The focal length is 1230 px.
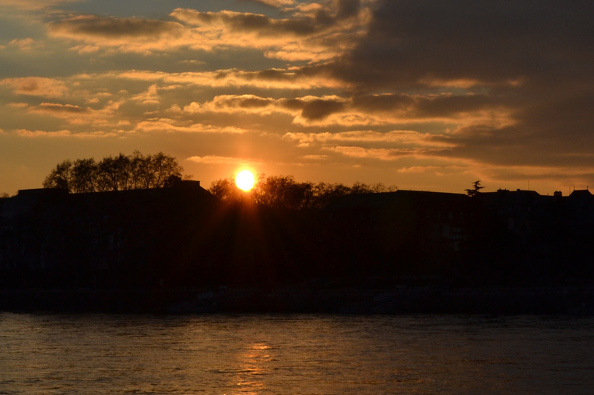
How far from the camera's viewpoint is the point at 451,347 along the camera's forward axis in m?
62.6

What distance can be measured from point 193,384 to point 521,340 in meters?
27.9

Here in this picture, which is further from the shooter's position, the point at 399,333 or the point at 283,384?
the point at 399,333

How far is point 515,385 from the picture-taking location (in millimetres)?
41817

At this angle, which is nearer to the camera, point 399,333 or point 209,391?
point 209,391

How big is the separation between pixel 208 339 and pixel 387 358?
20.3 meters

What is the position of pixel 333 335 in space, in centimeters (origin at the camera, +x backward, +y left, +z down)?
(-7645, -228, 862)

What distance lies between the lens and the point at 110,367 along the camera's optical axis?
52.2m

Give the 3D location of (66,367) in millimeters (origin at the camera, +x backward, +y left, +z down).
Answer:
(-51943, 9697, 7170)

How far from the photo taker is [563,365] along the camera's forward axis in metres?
49.9

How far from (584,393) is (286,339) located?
34997 millimetres

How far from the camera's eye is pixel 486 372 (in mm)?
47138

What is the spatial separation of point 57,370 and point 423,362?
1543 centimetres

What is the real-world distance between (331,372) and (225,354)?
12573 mm

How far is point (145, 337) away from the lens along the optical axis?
76.9m

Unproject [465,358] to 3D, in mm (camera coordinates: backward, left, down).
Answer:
(-54672, -7505, 7180)

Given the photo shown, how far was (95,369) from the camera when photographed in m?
50.9

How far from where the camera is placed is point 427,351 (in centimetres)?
5989

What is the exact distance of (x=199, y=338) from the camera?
245 feet

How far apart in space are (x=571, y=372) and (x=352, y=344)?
73.0 ft
